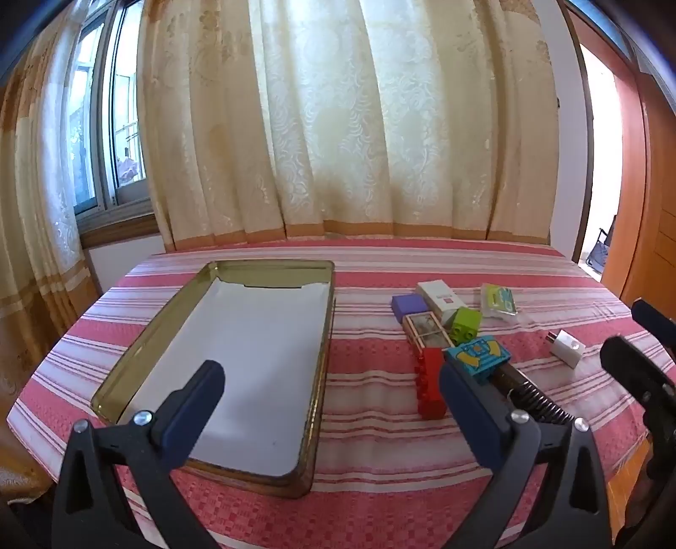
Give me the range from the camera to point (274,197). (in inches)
About 21.0 inches
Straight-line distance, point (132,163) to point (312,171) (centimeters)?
About 148.9 centimeters
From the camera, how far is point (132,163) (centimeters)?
About 114.4 centimeters
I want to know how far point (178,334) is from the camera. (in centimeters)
About 28.6 centimeters
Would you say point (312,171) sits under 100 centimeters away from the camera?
Yes
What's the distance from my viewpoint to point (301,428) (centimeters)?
About 18.9 centimeters
